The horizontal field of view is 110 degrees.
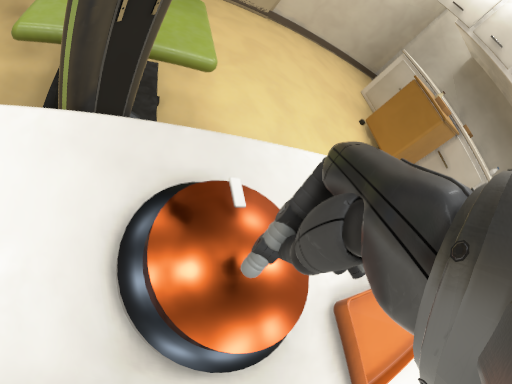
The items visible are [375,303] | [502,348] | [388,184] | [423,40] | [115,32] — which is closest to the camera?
[502,348]

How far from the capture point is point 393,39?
11.513 feet

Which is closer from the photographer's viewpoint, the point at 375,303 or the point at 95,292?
the point at 95,292

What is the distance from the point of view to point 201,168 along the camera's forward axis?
0.285 m

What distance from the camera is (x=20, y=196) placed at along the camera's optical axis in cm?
16.3

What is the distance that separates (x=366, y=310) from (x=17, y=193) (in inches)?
16.35

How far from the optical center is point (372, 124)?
2.571 m

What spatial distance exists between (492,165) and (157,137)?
4.030 meters

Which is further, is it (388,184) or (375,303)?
(375,303)

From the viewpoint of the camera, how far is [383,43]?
3.581 meters

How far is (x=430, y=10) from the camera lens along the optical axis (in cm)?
293.6

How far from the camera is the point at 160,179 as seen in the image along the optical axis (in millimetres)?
251

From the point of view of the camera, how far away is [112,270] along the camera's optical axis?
7.34 inches

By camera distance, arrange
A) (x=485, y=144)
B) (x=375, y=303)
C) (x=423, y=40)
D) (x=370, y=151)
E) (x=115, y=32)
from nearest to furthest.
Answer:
(x=370, y=151)
(x=375, y=303)
(x=115, y=32)
(x=485, y=144)
(x=423, y=40)

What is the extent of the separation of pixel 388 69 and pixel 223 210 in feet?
11.990

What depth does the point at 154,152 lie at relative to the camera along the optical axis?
0.858 feet

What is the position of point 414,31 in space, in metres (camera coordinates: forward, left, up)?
(3.353, -2.675, 2.709)

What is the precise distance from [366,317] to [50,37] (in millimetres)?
1021

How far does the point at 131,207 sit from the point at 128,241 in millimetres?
45

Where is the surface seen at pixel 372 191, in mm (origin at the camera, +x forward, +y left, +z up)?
(71, -33, 0)

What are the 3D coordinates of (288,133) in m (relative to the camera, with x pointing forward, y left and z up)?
(1.800, -0.225, 0.405)

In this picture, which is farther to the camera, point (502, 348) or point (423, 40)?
point (423, 40)

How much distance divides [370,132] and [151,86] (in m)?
2.386
